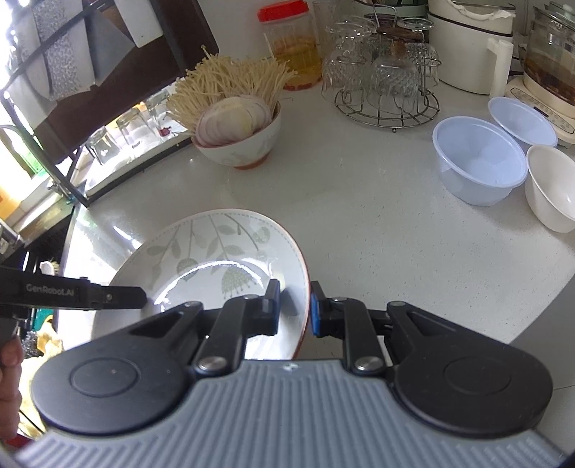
the depth at the spot at pixel x=136, y=149 in m? Leave out the unit.

0.438

How far off is the spot at pixel x=390, y=49 from whoever took this picture in m? Leave out the unit.

0.254

Find the distance between the spot at pixel x=312, y=342 and the camera. In m, please. Leave out the unit.

0.199

So how far away from us is the spot at pixel x=402, y=193 in this picture in m? Leave out the unit.

0.269

Is the spot at pixel x=482, y=197 less than 0.5 m from the camera? Answer yes or no.

yes

Quick one: depth of the spot at pixel x=219, y=223 in m? Leave out the unit.

0.200

